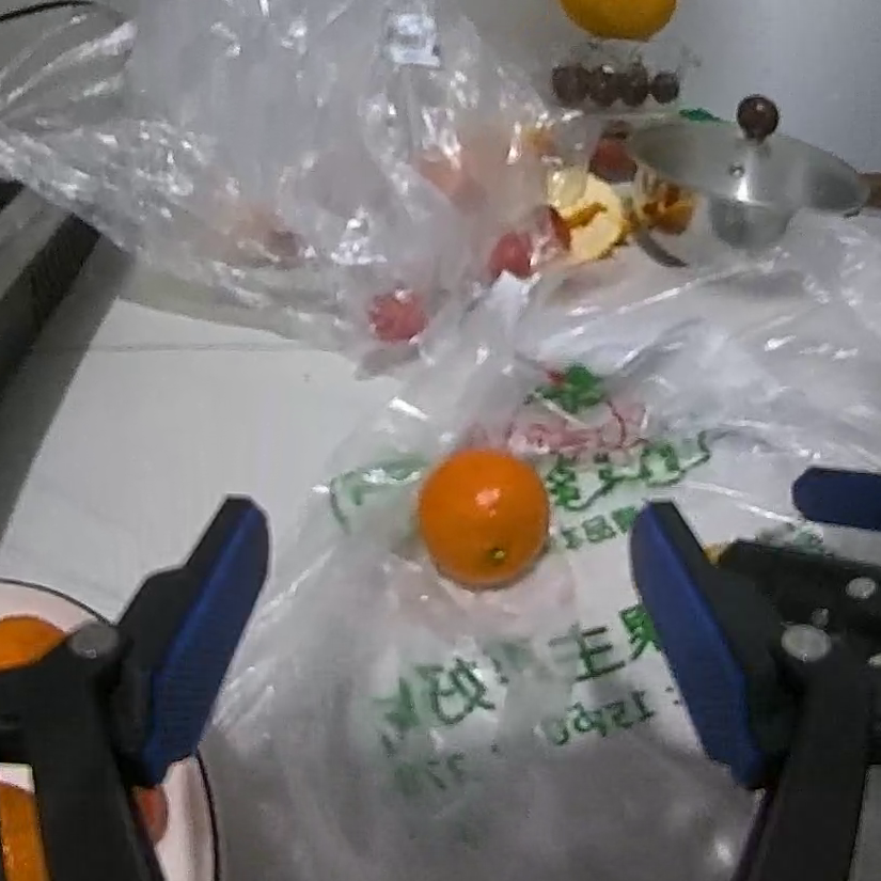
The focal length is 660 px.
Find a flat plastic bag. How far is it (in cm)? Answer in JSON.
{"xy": [555, 682], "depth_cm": 18.4}
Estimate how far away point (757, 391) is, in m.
0.266
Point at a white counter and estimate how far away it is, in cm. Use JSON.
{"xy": [192, 403], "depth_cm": 30.5}
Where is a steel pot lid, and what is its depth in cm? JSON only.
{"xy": [753, 178], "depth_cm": 37.8}
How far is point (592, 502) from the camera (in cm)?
24.9
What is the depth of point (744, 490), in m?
0.247
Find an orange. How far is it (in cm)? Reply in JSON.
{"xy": [483, 517], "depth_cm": 20.0}
